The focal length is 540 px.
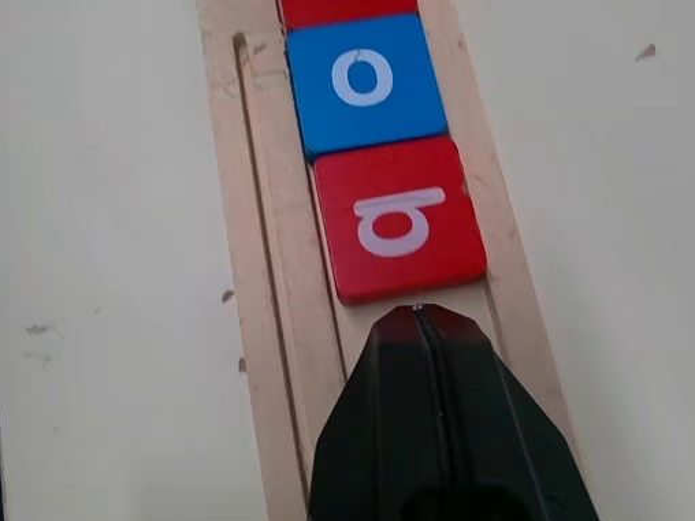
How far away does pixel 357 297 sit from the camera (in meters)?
0.104

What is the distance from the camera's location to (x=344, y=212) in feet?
0.361

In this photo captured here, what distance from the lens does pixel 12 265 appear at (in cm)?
14.2

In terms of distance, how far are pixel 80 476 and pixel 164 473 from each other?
0.020 metres

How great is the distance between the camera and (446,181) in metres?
0.112

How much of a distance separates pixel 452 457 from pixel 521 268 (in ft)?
0.199

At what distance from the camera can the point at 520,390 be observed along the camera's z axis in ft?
0.234

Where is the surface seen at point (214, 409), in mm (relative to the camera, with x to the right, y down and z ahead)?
(-33, 37, 133)

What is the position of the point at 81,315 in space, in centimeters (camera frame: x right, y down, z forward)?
(-6.8, 1.4, 14.0)

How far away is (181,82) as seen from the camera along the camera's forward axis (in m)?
0.155

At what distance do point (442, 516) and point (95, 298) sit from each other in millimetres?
113

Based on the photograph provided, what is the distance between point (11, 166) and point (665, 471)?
0.187m

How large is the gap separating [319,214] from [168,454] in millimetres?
70

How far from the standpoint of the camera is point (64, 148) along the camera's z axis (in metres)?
0.151

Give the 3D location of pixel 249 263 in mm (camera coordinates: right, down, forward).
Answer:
(-21, 1, 115)

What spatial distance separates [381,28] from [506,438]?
0.093m

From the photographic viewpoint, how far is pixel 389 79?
11.7cm

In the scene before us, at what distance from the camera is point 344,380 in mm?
101
